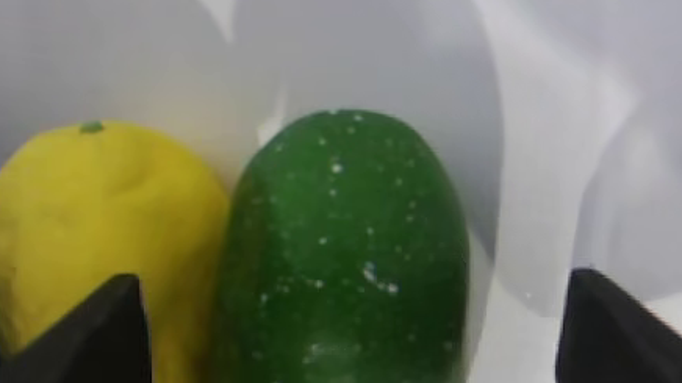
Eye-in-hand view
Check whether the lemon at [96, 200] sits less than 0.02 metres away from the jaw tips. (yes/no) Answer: no
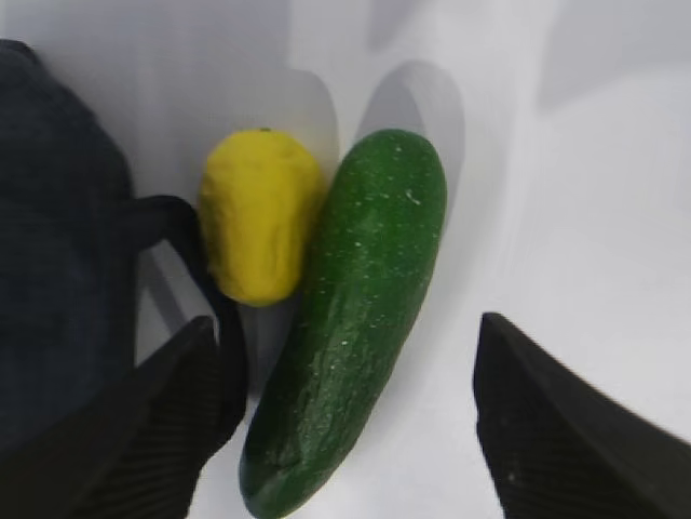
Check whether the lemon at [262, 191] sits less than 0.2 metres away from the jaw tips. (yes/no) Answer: yes
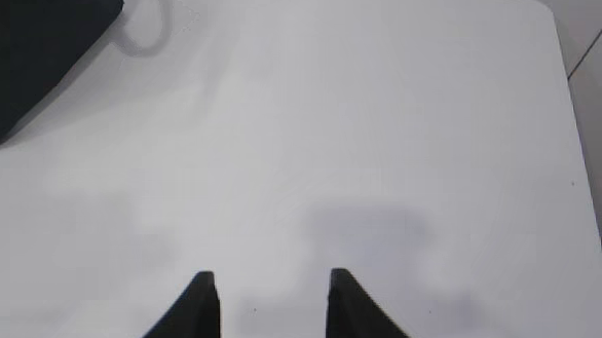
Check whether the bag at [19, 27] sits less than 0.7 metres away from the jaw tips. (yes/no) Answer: yes
